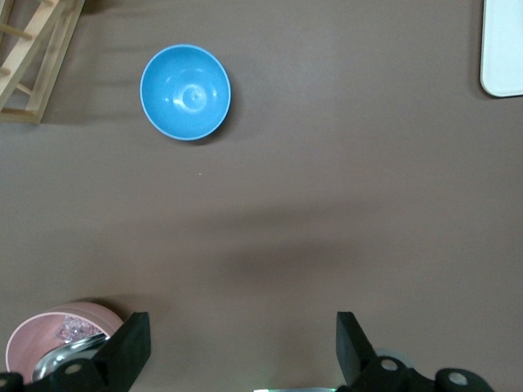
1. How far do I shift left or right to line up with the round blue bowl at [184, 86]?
11.6 centimeters left
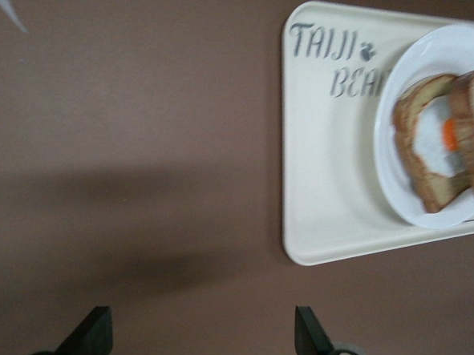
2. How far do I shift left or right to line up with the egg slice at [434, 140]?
24.2 centimeters right
